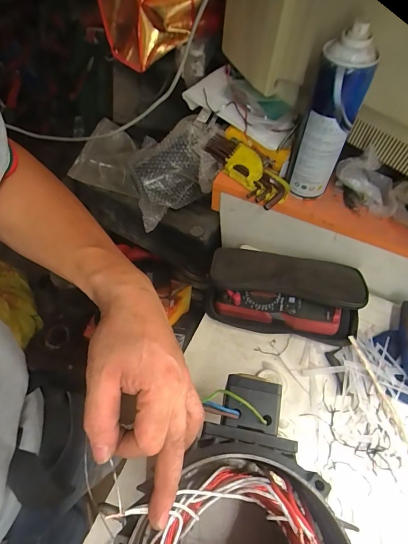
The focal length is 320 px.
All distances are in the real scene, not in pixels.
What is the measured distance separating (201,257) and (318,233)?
0.251m

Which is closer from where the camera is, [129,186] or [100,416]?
[100,416]

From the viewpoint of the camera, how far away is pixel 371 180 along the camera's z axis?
497mm

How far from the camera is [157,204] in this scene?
607 mm

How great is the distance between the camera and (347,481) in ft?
1.347

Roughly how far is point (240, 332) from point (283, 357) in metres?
0.076

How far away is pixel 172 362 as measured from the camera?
0.780ft

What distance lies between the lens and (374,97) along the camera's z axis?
391 mm

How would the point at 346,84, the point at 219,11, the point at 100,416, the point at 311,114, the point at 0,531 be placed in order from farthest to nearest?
the point at 219,11 → the point at 311,114 → the point at 346,84 → the point at 0,531 → the point at 100,416

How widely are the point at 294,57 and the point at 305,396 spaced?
69.0cm

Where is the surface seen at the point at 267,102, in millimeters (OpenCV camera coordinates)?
(100, -268, 507)

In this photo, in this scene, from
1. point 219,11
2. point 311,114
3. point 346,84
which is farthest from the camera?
point 219,11

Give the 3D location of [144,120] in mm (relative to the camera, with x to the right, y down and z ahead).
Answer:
(-121, -310, 657)

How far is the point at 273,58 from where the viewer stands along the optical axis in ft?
2.417

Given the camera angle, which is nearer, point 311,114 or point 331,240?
point 311,114

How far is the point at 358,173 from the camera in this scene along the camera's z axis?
1.598 feet

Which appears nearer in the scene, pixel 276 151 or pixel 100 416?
pixel 100 416

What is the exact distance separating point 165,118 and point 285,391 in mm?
548

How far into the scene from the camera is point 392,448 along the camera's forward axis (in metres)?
0.425

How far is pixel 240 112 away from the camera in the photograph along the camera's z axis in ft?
1.708

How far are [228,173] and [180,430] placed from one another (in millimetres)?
413

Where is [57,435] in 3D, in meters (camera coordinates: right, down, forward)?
(-0.187, 0.208, 0.407)

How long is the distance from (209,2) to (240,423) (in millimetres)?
684
